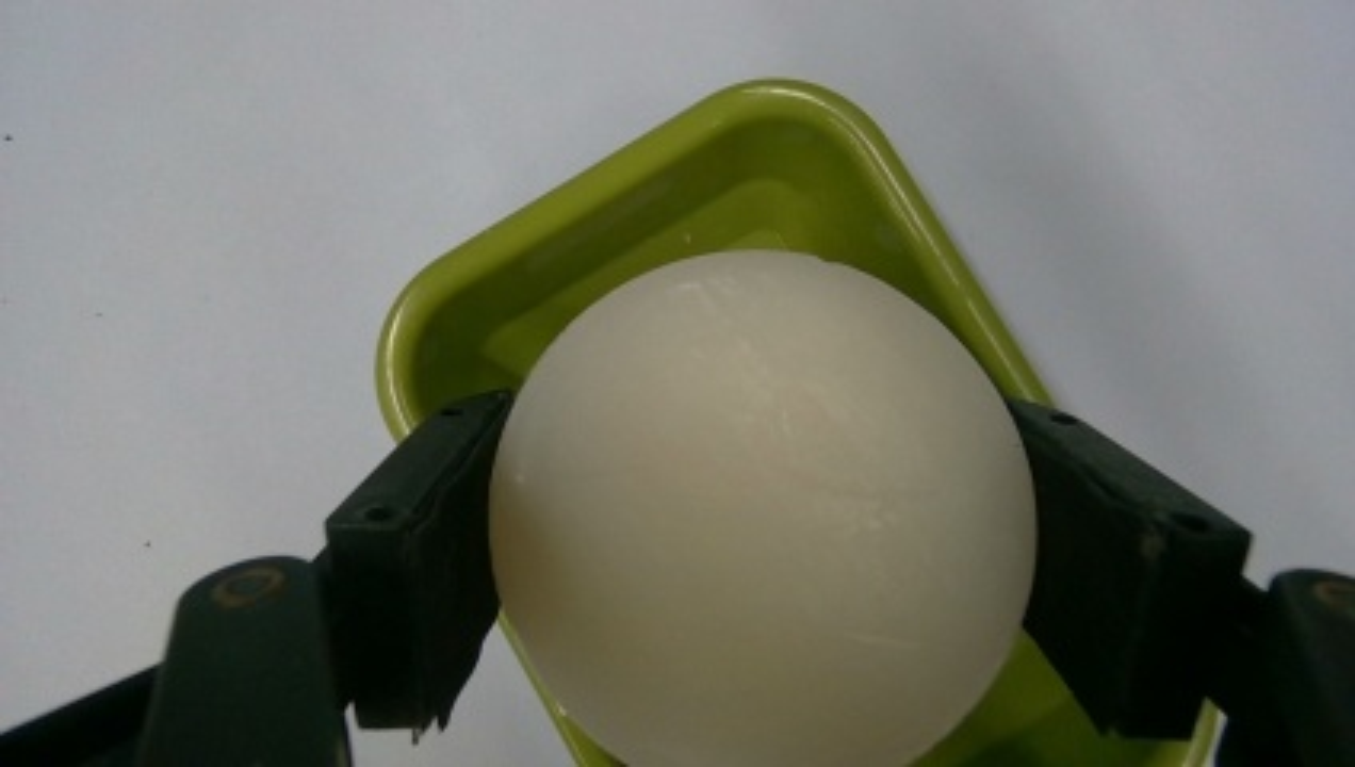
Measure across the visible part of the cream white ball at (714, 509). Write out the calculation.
Actual size ~ 6.0 cm
Edges: (493, 509), (1030, 509)
Apparent size = 1030 - 493 = 537 px
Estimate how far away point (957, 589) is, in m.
0.070
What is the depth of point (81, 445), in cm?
15.2
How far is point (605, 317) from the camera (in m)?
0.079
